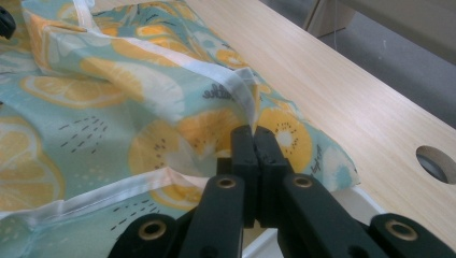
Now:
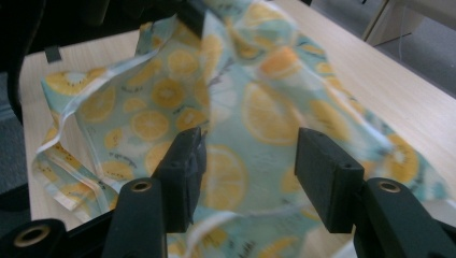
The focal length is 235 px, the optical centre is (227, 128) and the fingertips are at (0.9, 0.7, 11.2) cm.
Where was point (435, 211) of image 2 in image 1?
[347, 204]
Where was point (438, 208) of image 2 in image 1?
[348, 199]
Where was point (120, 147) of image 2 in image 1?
out of view
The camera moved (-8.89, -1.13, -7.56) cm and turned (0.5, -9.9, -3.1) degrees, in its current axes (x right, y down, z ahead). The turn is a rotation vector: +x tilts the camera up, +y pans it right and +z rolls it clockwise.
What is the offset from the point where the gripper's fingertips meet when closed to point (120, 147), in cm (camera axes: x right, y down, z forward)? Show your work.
In image 1: out of view, so can't triangulate
Depth: about 27.8 cm
Right of the camera = (x - centre x) * depth / focal length = (120 - 227) * 27.8 / 235 = -12.7 cm
Down from the camera = (y - centre y) * depth / focal length = (147 - 128) * 27.8 / 235 = 2.2 cm
From the fingertips = (right, down, depth) - fingertips = (-12.7, 2.2, 27.8) - (0.9, 0.7, 11.2) = (-13.6, 1.5, 16.6) cm
Between the fingers? no
